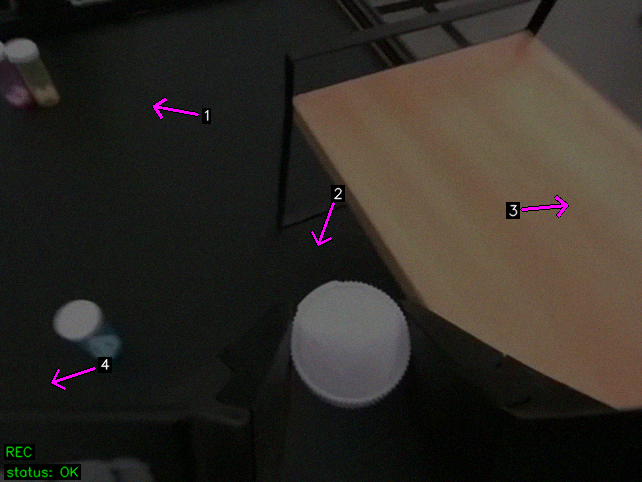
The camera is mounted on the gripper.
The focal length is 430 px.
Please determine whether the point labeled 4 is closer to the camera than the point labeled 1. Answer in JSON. {"answer": true}
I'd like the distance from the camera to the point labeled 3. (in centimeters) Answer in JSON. {"answer_cm": 24.6}
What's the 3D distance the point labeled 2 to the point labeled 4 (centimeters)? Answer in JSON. {"answer_cm": 23.5}
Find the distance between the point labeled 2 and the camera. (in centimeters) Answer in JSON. {"answer_cm": 39.2}
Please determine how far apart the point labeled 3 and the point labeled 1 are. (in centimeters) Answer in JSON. {"answer_cm": 39.6}
